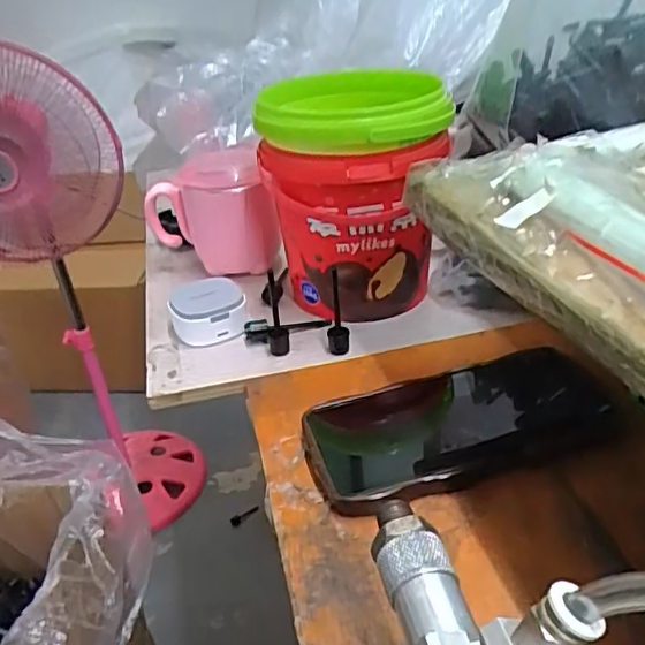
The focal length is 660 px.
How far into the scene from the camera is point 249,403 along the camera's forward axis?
411 millimetres

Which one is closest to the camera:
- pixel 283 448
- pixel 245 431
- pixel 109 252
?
pixel 283 448

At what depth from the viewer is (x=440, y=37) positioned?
532 millimetres

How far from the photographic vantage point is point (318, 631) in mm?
274

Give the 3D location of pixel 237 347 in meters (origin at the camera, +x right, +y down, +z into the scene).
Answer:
(-0.061, 0.018, 0.477)

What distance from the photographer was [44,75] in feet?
3.038

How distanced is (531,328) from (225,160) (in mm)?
272

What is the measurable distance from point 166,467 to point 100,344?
0.448m

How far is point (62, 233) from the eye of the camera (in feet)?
3.795

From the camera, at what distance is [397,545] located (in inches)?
8.57

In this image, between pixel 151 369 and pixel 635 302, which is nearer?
pixel 635 302

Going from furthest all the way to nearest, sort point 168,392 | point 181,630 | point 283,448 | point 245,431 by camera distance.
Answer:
point 245,431, point 181,630, point 168,392, point 283,448

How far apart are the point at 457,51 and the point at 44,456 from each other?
25.43 inches

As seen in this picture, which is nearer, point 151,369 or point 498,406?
point 151,369

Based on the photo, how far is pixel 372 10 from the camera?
0.552 meters

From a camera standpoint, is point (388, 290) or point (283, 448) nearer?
point (283, 448)

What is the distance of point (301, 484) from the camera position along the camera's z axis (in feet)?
1.133

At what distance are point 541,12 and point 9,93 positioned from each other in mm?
811

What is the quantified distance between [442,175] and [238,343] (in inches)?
8.20

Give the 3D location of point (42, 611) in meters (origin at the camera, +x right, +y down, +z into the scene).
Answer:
(-0.250, 0.257, 0.586)

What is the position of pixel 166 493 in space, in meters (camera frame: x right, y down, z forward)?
(-0.311, 0.341, 1.310)

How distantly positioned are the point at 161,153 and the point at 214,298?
0.353 meters

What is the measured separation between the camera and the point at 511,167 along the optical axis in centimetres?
30.0
